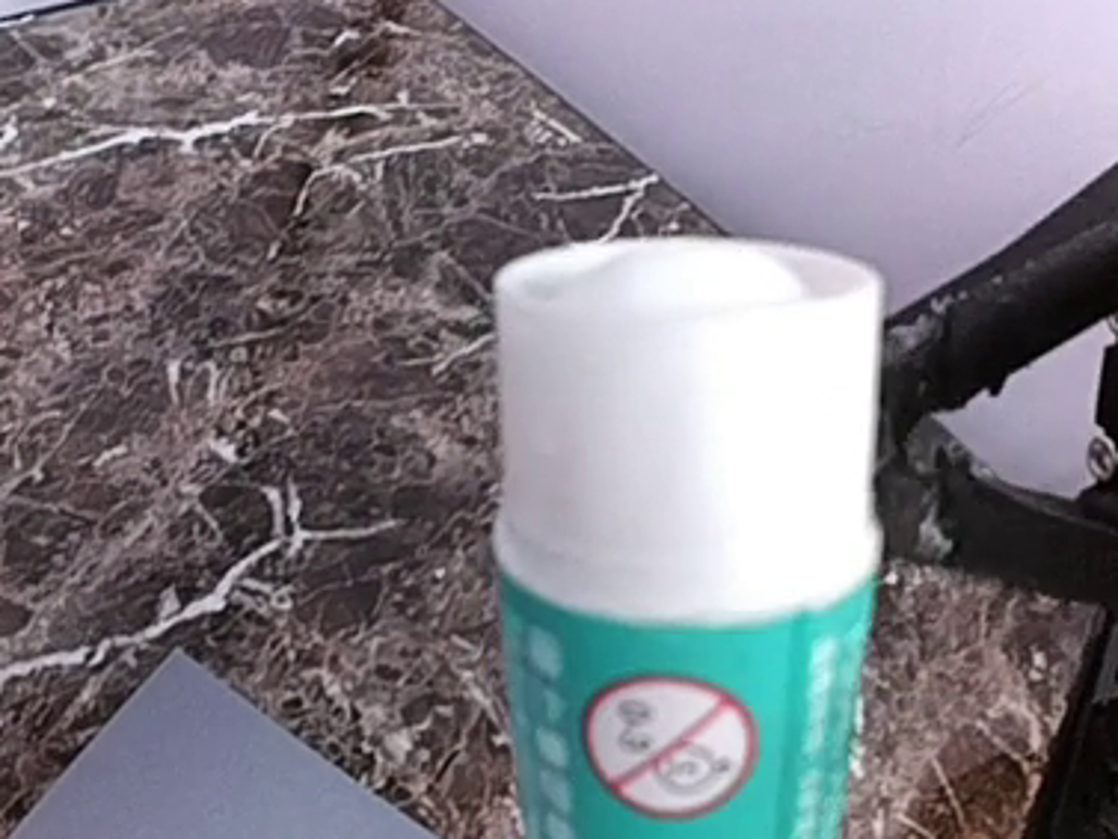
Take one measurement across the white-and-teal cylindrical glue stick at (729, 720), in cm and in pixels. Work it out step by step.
Actual span ≈ 2.0 cm
Opposite edges: (514, 720), (855, 720)
Span in the image = 855 - 514 = 341 px
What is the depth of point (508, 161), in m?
0.597
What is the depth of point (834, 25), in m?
0.632
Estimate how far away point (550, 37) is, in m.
0.745
